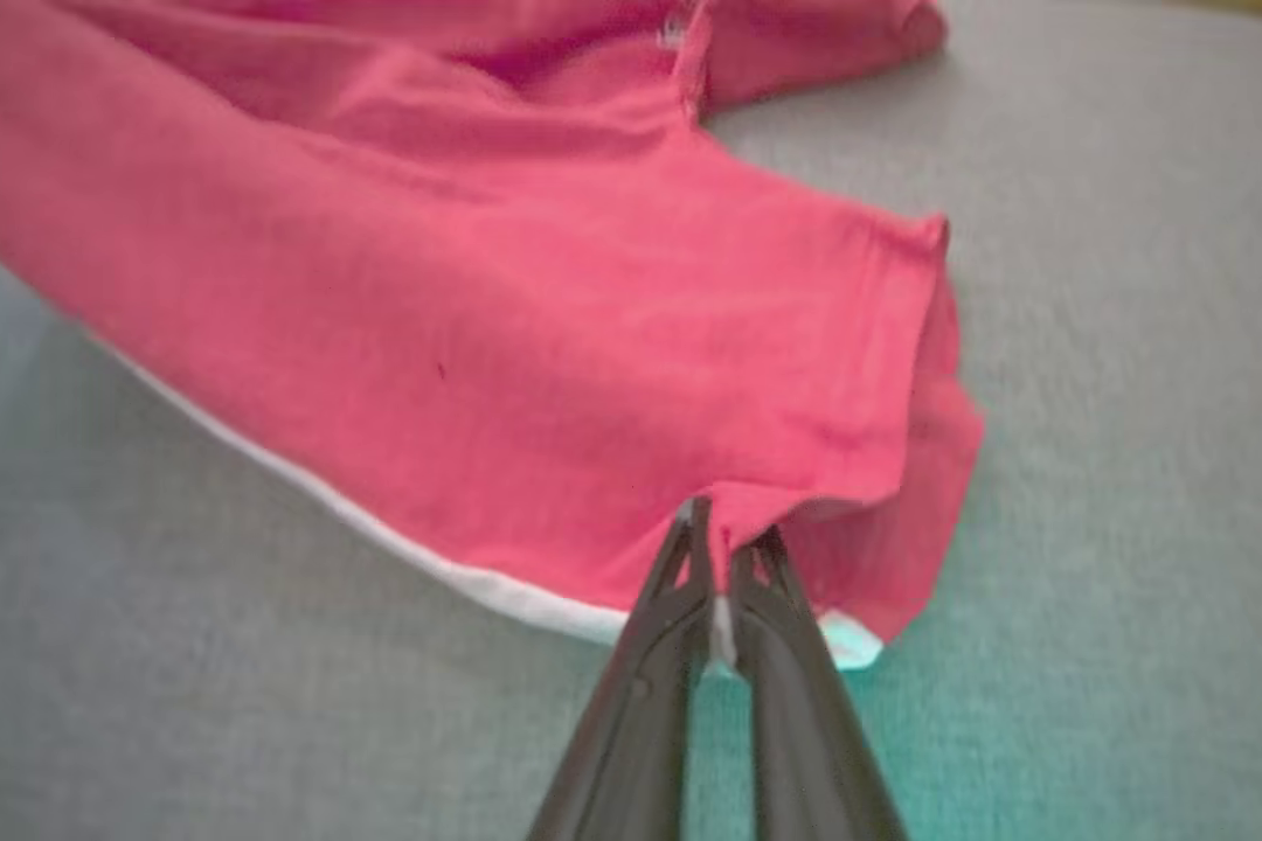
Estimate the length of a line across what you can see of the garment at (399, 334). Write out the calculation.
Physical size ≈ 22.1 cm
Edges: (94, 334), (959, 334)
Size in pixels = 959 - 94 = 865 px
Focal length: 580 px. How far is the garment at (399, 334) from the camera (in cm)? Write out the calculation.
Distance = focal length × physical size / size in pixels = 580 × 22.1 / 865 = 14.8 cm
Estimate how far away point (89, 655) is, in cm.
13.0
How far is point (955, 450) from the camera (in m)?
0.143
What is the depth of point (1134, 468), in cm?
14.6
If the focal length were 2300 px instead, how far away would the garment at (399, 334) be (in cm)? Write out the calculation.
Distance = focal length × physical size / size in pixels = 2300 × 22.1 / 865 = 58.8 cm
